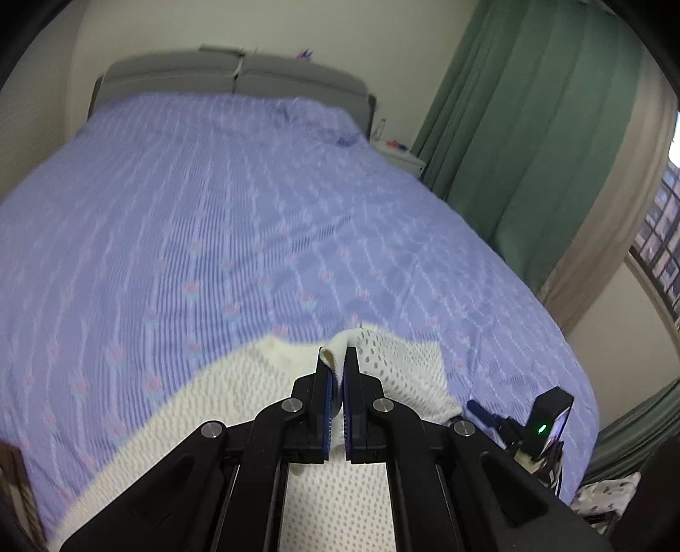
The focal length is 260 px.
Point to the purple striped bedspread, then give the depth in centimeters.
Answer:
(238, 237), 40.6 centimeters

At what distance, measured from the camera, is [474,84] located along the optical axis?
4.249ft

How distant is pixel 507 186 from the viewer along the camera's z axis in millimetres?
1311

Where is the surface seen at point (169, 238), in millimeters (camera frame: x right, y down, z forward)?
(-270, -82, 359)

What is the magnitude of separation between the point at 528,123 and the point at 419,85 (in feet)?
3.356

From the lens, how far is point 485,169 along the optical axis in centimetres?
143.7

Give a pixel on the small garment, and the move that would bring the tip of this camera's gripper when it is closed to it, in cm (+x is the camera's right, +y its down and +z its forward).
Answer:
(340, 500), offset (0.4, 17.8, 6.9)

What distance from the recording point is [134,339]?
236 millimetres

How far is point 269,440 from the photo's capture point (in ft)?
0.196

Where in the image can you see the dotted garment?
(407, 374)

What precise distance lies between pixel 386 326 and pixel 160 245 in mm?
375

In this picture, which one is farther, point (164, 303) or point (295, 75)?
point (295, 75)

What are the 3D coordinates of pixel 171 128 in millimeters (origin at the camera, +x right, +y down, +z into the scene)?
(-636, -622, 724)

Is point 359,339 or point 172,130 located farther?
point 172,130

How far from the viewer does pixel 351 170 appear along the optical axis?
2.636 ft

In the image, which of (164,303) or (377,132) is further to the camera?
(377,132)

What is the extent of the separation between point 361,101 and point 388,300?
5.495ft

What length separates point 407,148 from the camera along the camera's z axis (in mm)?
2116

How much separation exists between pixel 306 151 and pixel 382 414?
92.8 centimetres

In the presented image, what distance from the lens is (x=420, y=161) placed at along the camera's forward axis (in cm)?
199.4
